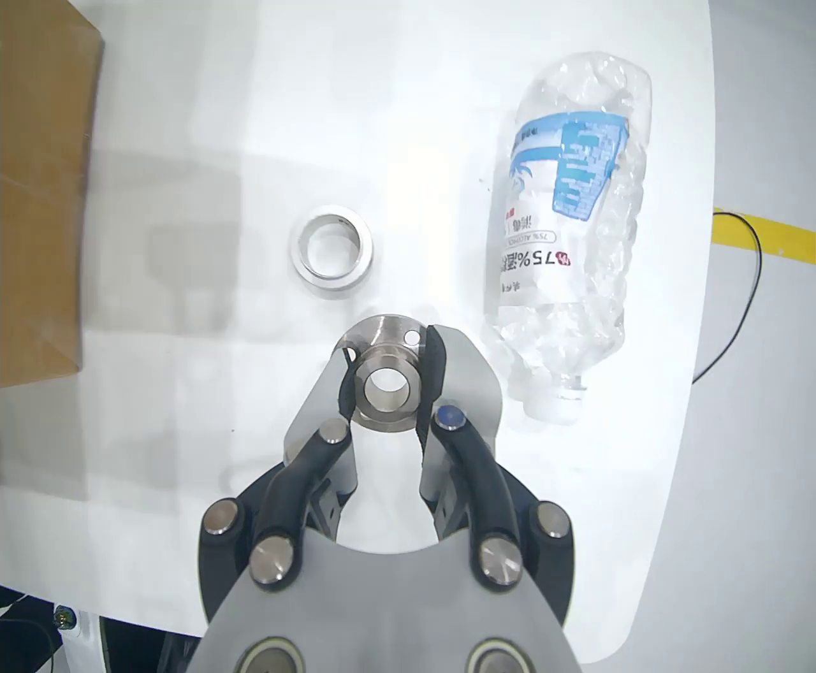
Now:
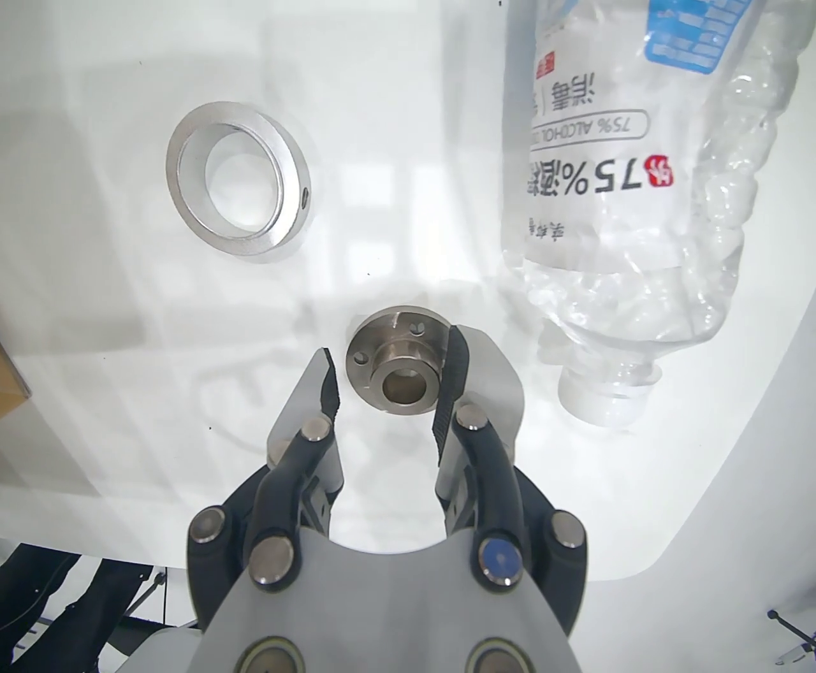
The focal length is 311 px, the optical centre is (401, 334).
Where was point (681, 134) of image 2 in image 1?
[574, 246]
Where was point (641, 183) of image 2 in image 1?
[554, 262]
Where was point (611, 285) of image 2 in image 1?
[546, 315]
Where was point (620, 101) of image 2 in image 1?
[542, 227]
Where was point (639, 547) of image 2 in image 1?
[607, 619]
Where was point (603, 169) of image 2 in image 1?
[536, 254]
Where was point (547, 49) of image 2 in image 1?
[511, 207]
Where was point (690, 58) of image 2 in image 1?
[575, 214]
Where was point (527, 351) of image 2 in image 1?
[501, 389]
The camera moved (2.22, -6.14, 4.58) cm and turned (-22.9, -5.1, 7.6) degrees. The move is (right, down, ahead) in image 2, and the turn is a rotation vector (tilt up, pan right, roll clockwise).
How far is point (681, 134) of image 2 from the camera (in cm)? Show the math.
Same point in image 1: (574, 246)
Lens distortion: too large to triangulate
Estimated depth ≈ 6.1 cm
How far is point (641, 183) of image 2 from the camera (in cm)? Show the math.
Same point in image 1: (554, 262)
Lens distortion: too large to triangulate
Estimated depth ≈ 6.3 cm
